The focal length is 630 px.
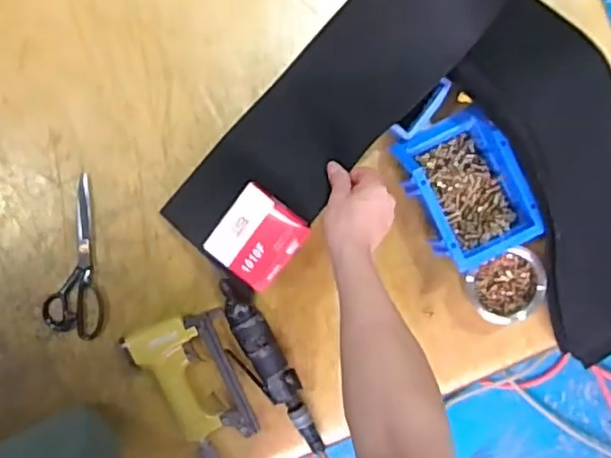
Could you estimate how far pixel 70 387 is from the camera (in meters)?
0.83

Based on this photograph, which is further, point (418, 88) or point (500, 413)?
point (500, 413)

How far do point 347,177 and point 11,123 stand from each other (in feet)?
1.50

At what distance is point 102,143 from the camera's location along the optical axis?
834mm

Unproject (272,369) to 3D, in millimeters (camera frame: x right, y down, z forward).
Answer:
(-46, 189, 832)

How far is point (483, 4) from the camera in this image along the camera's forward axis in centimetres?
76.1

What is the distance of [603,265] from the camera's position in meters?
0.89

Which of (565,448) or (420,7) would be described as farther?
(565,448)

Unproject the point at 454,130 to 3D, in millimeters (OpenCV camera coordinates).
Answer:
(192, -128, 855)

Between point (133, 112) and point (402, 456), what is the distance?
573 mm

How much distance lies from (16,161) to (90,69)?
0.16 metres

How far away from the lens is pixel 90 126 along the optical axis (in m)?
0.83

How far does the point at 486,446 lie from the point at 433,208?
921 millimetres

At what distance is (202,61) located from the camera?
0.85 metres

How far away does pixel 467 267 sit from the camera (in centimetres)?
84.1

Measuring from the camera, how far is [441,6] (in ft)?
2.47

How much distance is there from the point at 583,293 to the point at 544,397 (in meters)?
0.72

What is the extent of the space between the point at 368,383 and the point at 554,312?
41.7 cm

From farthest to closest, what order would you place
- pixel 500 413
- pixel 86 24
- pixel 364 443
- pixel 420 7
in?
pixel 500 413, pixel 86 24, pixel 420 7, pixel 364 443

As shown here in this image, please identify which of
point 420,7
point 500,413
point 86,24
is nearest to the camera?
point 420,7

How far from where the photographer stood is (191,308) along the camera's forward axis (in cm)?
85.3

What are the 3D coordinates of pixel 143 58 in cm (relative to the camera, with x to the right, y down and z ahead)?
(-22.0, -22.9, 84.0)

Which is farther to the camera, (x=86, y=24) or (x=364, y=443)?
(x=86, y=24)
